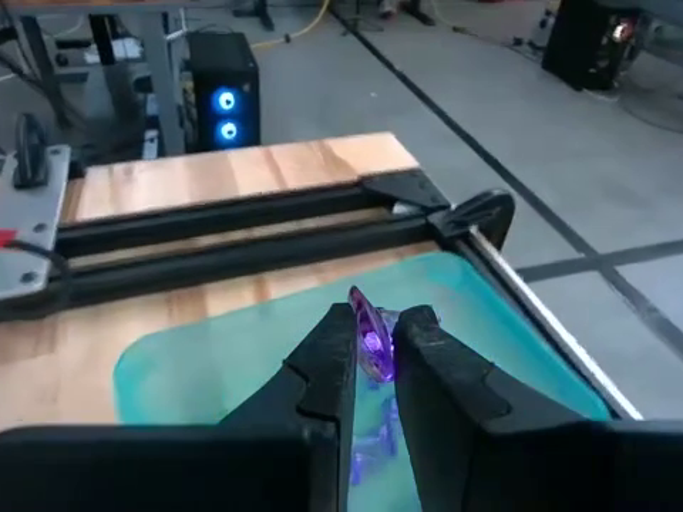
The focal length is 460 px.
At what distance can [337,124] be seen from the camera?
2423 mm

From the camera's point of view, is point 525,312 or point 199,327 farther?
point 525,312

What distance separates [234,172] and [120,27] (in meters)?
2.756

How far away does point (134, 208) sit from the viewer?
39.1 cm

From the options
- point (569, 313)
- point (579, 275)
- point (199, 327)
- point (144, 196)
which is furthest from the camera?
point (579, 275)

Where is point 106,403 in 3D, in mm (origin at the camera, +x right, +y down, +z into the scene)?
(-132, 83, 258)

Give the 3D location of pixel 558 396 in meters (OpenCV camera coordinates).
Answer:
(0.097, 0.063, 0.208)

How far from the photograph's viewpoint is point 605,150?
2366 millimetres

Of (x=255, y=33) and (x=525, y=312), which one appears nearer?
(x=525, y=312)

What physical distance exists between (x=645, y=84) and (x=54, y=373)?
3801mm

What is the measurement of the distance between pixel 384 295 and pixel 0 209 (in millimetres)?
303

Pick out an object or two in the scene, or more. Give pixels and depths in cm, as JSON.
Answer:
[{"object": "small purple trinket", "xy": [369, 313], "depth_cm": 10.3}, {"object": "teal bin", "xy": [244, 376], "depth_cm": 25.7}]

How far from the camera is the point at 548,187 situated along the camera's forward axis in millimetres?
2058

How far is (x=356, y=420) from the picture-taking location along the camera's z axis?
25.7 cm

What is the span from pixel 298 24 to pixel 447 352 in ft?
13.732

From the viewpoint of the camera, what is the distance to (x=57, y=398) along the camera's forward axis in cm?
25.9

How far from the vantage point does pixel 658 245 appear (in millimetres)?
1784

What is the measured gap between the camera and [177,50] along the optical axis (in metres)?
1.416
